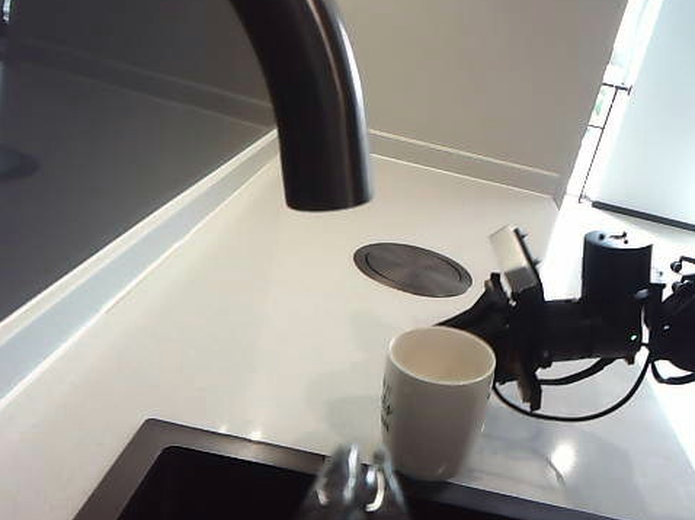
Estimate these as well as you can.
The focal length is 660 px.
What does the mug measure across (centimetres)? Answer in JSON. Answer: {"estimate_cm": 8.1}
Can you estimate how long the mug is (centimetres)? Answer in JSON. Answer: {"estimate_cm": 12.0}
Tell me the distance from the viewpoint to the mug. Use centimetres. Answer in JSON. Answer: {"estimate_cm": 49.1}
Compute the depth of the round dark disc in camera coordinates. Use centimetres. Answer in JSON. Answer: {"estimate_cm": 90.3}
